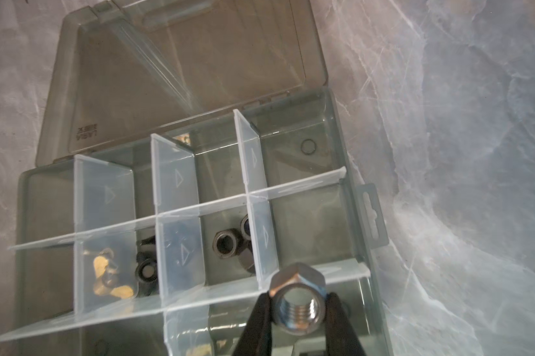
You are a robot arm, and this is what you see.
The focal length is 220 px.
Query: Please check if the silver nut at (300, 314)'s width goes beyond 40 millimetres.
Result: no
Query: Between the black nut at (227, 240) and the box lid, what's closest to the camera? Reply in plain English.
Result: Should be the black nut.
